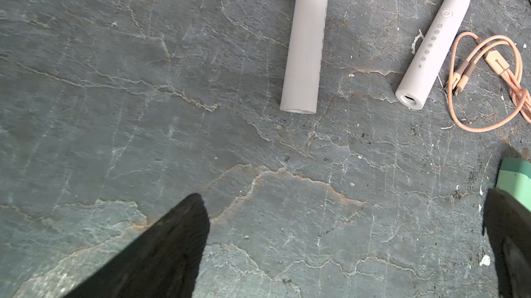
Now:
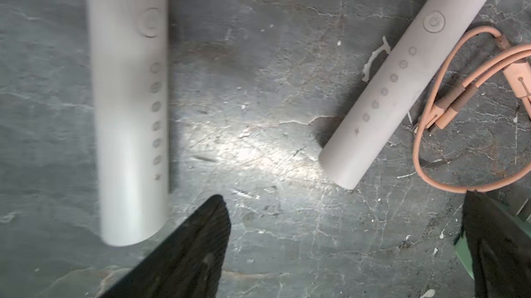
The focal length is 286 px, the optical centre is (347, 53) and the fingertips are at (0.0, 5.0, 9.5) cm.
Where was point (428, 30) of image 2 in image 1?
[444, 16]
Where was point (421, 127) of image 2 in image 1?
[449, 89]
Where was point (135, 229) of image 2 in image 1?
[308, 102]
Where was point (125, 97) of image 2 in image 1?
[314, 17]
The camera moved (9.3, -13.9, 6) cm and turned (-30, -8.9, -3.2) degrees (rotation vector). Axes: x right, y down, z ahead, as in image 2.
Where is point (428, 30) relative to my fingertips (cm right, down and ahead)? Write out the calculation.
Match in image 1: (444, 16)
Lens distortion: small
Corrected for the turn = (444, 16) rotated by (30, 8.9, 3.2) degrees = (538, -167)
Shift in y = -167 − 30 = -197 px
Pixels from centre = -167 − 53 = -220 px
Depth = (focal length × move down − pixels from centre × move ahead) ÷ shift = (286 × (-13.9) − (-220) × 6) ÷ (-197) = (-3975.4 − (-1320)) ÷ (-197) = -2655.4 ÷ (-197) = 13.5 cm
Right of the camera = (x − centre x) × depth ÷ focal length = (428 − 347) × 13.5 ÷ 286 = 3.8 cm
Down from the camera = (y − centre y) × depth ÷ focal length = (30 − 53) × 13.5 ÷ 286 = -1.1 cm
Offset = (right, down, depth) − fingertips = (3.8, -1.1, 13.5) − (0.0, 5.0, 9.5) = (3.8, -6.1, 4.0) cm
Would closing now pinch that exact spot? no
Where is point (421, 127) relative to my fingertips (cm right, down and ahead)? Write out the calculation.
Match in image 1: (449, 89)
Lens distortion: small
Corrected for the turn = (449, 89) rotated by (30, 8.9, 3.2) degrees = (515, -63)
Shift in y = -63 − 127 = -190 px
Pixels from centre = -63 − 53 = -116 px
Depth = (focal length × move down − pixels from centre × move ahead) ÷ shift = (286 × (-13.9) − (-116) × 6) ÷ (-190) = (-3975.4 − (-696)) ÷ (-190) = -3279.4 ÷ (-190) = 17.3 cm
Right of the camera ≈ 4.4 cm
Down from the camera ≈ 4.2 cm
Offset = (right, down, depth) − fingertips = (4.4, 4.2, 17.3) − (0.0, 5.0, 9.5) = (4.4, -0.8, 7.8) cm
Would closing now pinch that exact spot? no
